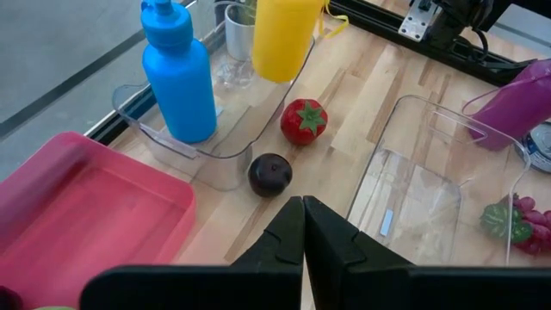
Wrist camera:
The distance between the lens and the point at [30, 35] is 1680 millimeters.
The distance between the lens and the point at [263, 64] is 367 millimeters.
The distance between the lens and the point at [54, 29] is 1733 millimeters.
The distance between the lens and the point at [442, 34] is 549 millimeters.
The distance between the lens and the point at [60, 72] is 1561 millimeters.
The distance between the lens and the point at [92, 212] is 344 millimeters.
